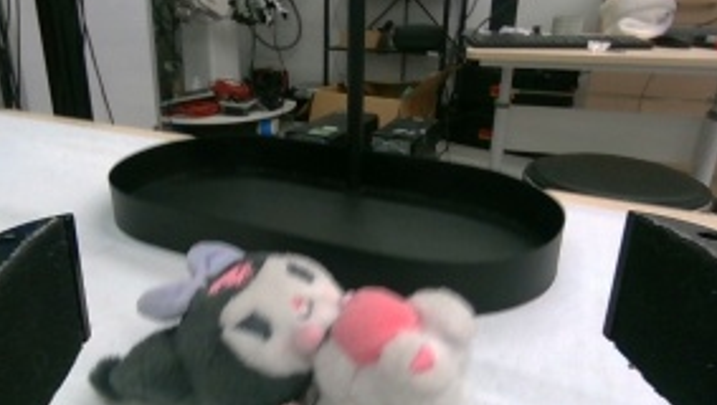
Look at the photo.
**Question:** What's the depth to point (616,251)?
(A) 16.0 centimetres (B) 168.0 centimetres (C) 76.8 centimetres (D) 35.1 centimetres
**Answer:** (D) 35.1 centimetres

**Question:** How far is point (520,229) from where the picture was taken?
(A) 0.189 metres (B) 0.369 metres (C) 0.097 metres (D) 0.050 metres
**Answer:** (B) 0.369 metres

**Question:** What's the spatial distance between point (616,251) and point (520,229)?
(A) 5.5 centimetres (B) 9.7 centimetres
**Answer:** (A) 5.5 centimetres

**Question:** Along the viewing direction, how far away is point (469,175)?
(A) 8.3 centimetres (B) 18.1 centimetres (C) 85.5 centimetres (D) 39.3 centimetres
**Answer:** (D) 39.3 centimetres

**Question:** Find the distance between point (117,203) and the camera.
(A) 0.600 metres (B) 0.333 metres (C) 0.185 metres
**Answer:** (B) 0.333 metres

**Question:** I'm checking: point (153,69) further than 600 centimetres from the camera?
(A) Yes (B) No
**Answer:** (B) No

